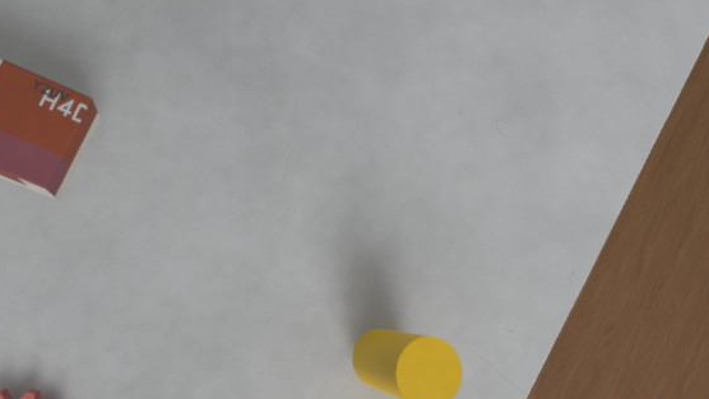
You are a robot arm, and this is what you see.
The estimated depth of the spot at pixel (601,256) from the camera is one thousand one hundred thirty millimetres.
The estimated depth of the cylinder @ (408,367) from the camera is two hundred thirty-three millimetres.
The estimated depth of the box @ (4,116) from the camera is two hundred twenty-nine millimetres.
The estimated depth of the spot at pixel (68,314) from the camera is two hundred fifty-four millimetres.
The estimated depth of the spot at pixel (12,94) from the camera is two hundred thirty-one millimetres.
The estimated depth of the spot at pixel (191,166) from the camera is two hundred seventy-eight millimetres.
